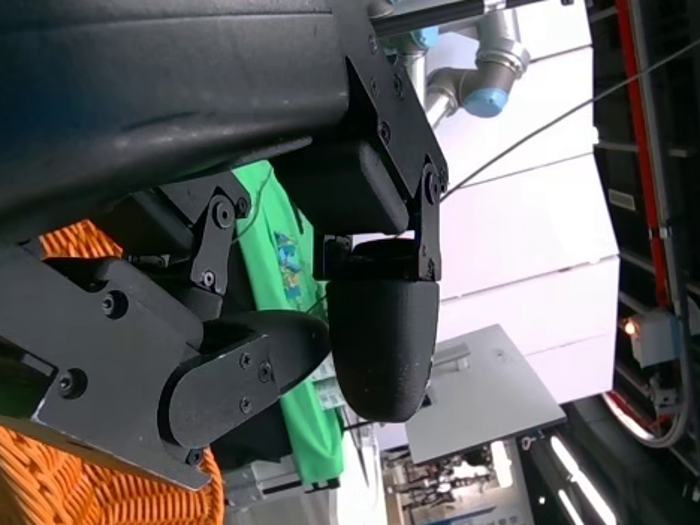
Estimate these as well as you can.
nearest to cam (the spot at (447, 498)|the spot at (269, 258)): The spot at (269, 258)
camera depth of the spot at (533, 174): 7 ft
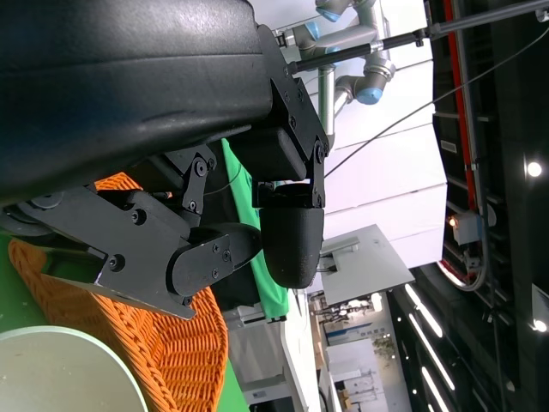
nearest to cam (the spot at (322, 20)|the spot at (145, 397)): The spot at (145, 397)
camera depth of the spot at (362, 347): 14 ft
